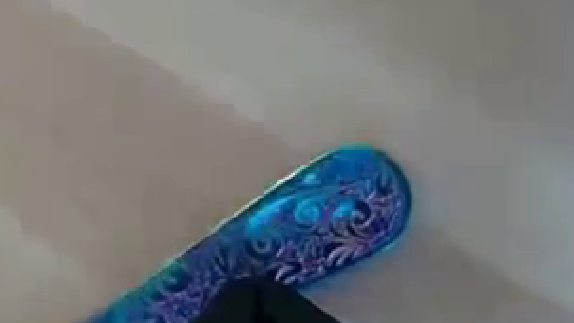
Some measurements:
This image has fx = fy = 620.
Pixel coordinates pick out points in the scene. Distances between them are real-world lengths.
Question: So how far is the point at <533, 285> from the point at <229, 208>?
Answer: 5.5 centimetres

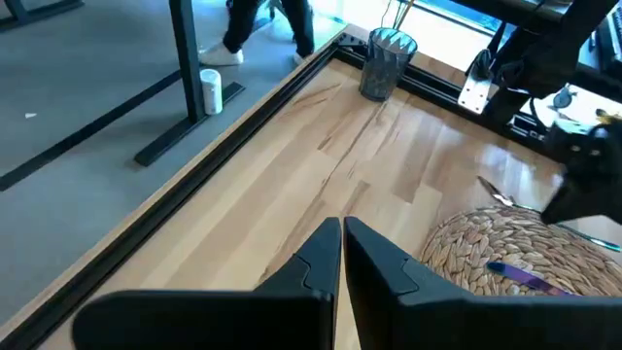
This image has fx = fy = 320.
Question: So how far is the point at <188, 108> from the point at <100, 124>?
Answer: 44.3 centimetres

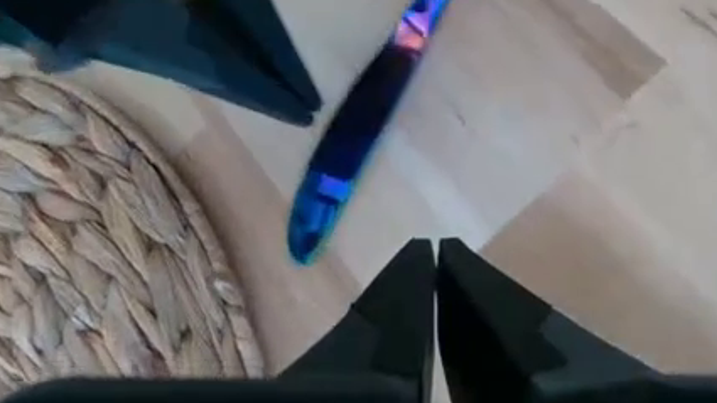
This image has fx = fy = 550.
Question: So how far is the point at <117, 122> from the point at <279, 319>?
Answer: 10.4 centimetres

